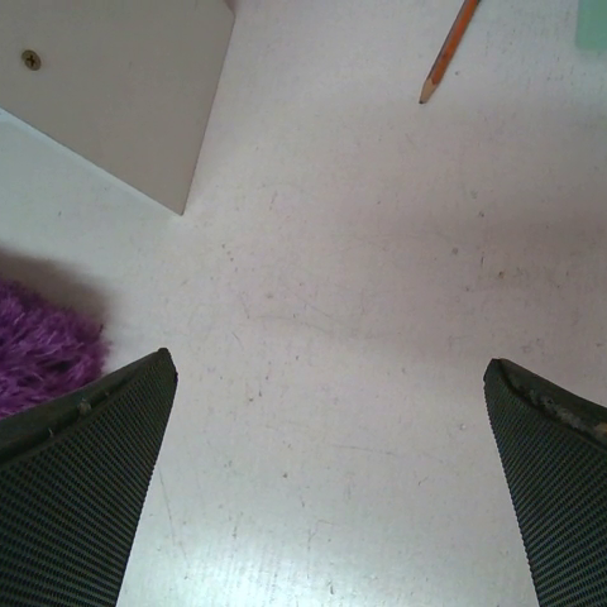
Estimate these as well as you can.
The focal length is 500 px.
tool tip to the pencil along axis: 0.213 meters.
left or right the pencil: Right.
